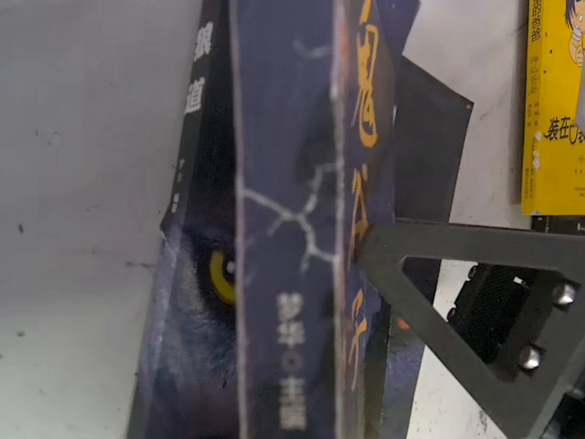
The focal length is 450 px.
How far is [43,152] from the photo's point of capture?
0.444 ft

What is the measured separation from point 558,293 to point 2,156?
6.53 inches

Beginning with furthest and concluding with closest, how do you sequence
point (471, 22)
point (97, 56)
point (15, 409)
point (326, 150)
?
1. point (471, 22)
2. point (97, 56)
3. point (15, 409)
4. point (326, 150)

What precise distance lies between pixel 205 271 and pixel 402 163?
0.347ft

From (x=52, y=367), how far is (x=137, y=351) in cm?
2.7

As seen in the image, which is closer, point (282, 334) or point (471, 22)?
point (282, 334)

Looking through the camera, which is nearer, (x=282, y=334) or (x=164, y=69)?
(x=282, y=334)

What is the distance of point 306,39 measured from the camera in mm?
54

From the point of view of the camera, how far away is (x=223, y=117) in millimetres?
158

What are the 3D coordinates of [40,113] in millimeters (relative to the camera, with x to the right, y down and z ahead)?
(-71, -27, 135)

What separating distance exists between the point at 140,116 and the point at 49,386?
8.4 centimetres

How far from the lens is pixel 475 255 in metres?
0.143

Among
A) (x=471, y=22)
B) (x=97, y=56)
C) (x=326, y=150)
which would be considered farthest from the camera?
(x=471, y=22)

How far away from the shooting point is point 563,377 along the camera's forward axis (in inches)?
5.09

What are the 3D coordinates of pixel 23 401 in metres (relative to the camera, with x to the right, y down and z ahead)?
(-0.078, 0.050, 0.128)

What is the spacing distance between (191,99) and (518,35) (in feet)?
0.924

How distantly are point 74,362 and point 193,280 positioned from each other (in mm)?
43

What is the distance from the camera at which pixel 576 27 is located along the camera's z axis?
35.0 cm

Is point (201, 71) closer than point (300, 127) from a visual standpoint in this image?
No

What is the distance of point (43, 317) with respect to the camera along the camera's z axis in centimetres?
13.3

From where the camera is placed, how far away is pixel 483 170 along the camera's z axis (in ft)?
1.021

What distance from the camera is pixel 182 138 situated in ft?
0.520

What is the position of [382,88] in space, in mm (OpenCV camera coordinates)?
(31, -42, 164)
